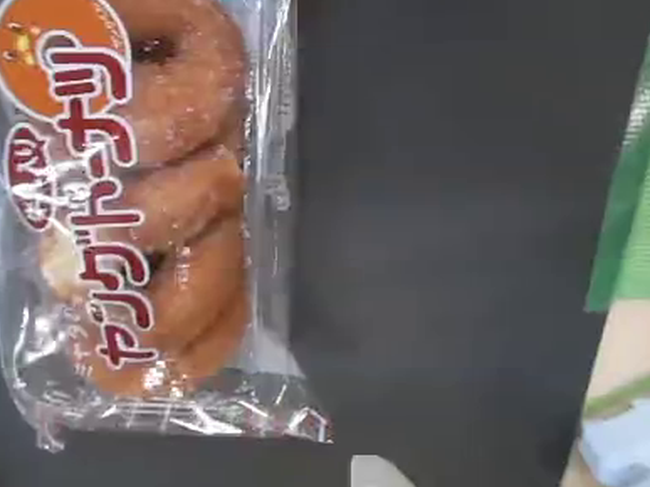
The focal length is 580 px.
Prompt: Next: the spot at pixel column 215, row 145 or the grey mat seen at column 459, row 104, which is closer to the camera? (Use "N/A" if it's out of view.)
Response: the spot at pixel column 215, row 145

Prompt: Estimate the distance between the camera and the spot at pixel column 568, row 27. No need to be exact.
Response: 148 millimeters

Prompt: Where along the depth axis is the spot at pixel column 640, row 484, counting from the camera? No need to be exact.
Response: 169 millimeters

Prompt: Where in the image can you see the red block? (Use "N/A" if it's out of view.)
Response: N/A

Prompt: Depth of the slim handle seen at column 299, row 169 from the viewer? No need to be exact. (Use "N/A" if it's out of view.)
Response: N/A

